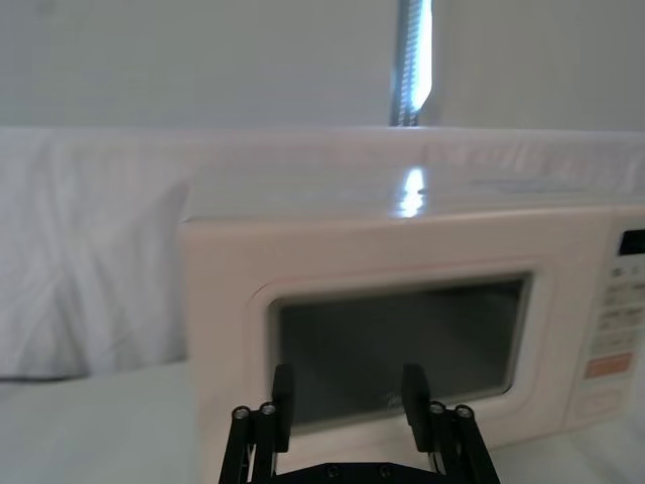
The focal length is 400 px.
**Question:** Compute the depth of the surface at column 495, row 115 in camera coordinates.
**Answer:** Approximately 0.927 m.

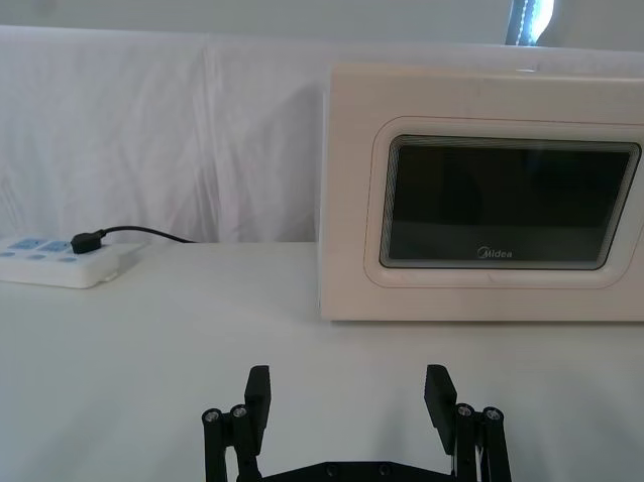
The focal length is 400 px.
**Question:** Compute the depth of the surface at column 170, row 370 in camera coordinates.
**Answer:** Approximately 0.344 m.

